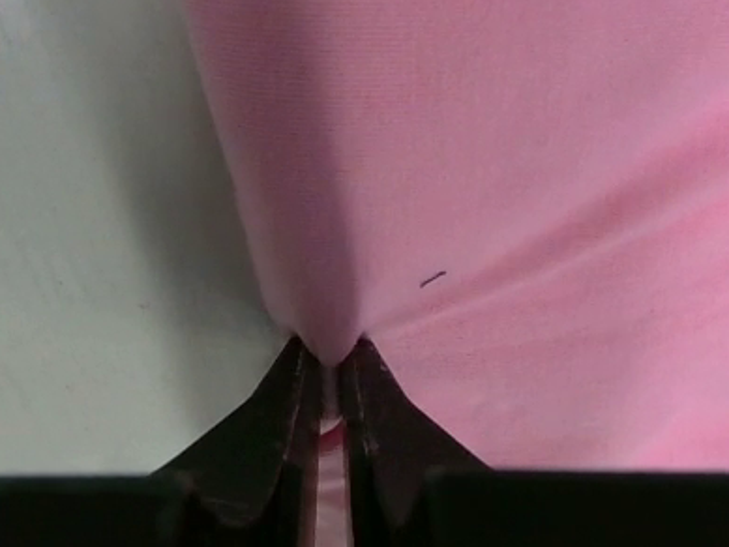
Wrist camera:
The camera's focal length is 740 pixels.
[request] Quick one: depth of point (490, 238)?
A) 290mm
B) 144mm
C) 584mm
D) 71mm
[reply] B)
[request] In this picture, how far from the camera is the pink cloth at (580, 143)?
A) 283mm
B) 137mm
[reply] B)
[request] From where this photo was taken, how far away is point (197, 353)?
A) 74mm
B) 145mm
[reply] B)
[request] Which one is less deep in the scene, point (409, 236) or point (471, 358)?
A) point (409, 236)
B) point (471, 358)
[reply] A)
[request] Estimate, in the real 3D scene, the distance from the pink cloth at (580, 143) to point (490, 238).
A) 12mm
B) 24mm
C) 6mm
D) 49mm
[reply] B)
